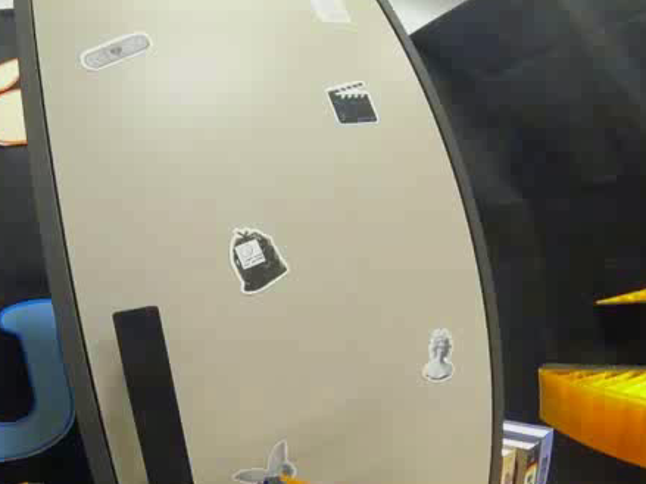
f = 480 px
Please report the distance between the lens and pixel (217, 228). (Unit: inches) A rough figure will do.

14 inches

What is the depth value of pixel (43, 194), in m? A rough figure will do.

0.29 meters

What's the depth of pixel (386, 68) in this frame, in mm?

451 millimeters

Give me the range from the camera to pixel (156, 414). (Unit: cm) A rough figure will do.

30 centimeters

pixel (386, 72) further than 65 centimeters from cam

no

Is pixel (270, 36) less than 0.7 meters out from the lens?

yes

